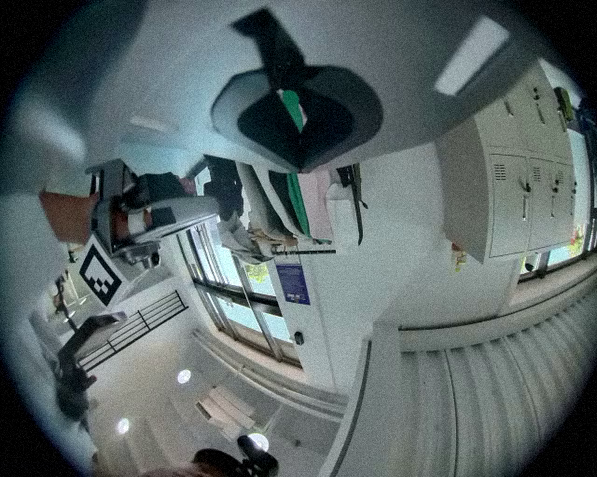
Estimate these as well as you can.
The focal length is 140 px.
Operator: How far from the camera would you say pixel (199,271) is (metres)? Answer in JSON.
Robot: {"estimate_m": 3.41}
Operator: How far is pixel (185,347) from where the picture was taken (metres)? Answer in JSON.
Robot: {"estimate_m": 3.42}
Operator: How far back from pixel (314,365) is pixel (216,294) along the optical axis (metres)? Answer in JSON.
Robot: {"estimate_m": 1.43}
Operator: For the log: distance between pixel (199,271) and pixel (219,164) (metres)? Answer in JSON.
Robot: {"estimate_m": 3.57}
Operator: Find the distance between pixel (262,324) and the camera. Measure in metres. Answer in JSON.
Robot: {"estimate_m": 2.42}
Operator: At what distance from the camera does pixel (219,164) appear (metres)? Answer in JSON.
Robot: {"estimate_m": 0.96}
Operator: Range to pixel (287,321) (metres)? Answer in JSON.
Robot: {"estimate_m": 1.54}
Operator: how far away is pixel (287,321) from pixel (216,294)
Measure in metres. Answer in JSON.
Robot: {"estimate_m": 2.47}
